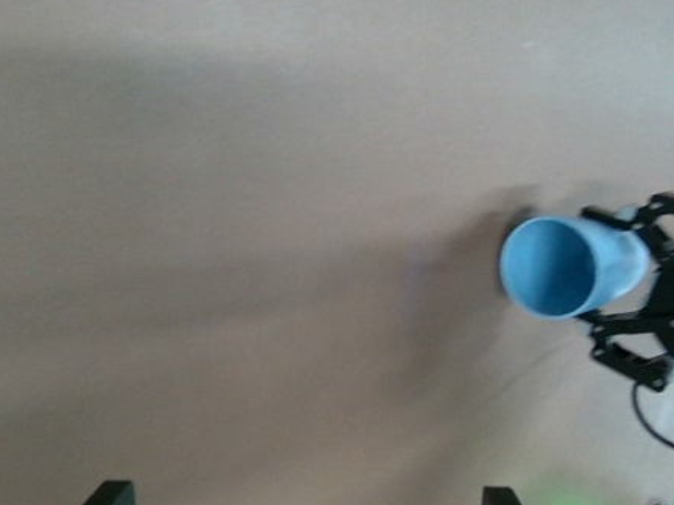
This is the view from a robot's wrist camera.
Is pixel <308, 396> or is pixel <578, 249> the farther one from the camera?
Pixel <578, 249> is the farther one.

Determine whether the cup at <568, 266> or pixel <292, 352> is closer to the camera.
Pixel <292, 352>.

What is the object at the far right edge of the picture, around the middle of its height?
It is a black robotic gripper.

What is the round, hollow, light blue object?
It is a cup.

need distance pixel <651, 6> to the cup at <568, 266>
They're about 23.1 centimetres apart.

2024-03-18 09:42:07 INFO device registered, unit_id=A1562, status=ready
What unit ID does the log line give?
A1562

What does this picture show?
A black robotic gripper holds a blue cup on its side above a plain, light greyish-brown surface, with two dark tips poking in at the bottom edge.

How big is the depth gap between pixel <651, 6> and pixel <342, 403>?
Looks like 10.2 centimetres.

